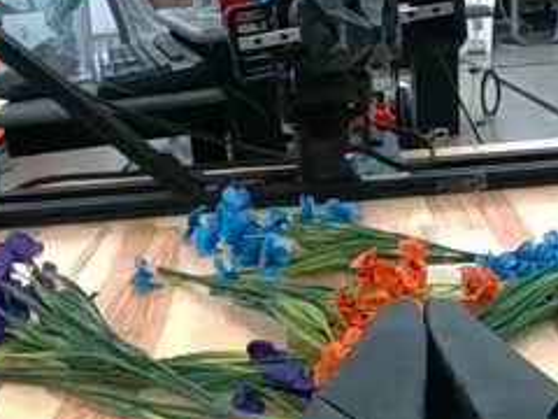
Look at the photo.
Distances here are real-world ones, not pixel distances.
<question>Please give distance of the point at (263,124) from the point at (5,247). No need to be exact.</question>
<answer>The real-world distance between the point at (263,124) and the point at (5,247) is approximately 57 cm.</answer>
<question>Let me know the depth of the point at (333,131). No need to be exact.</question>
<answer>The depth of the point at (333,131) is 75 cm.</answer>
<question>Tell me how far it is between the point at (298,103) and the point at (333,131). No need to be exact.</question>
<answer>The actual distance between the point at (298,103) and the point at (333,131) is close to 4 cm.</answer>
<question>Tell me the distance from the viewpoint to the point at (470,261). No need to be exact.</question>
<answer>By my estimate, the point at (470,261) is 58 cm from the camera.</answer>
<question>Tell me how far into the scene the point at (263,124) sits, measured from the camera. No need to be exact.</question>
<answer>By my estimate, the point at (263,124) is 111 cm from the camera.</answer>
<question>distance camera the point at (298,103)
No need to be exact.</question>
<answer>The z-distance from the camera to the point at (298,103) is 74 cm.</answer>
<question>Compute the depth of the point at (452,273) in camera coordinates. No need to be exact.</question>
<answer>Measured from the camera, the point at (452,273) is 57 cm away.</answer>
<question>Where along the depth axis is the point at (419,327), counting from the camera? No need to be exact.</question>
<answer>The range from the camera to the point at (419,327) is 9 cm.</answer>
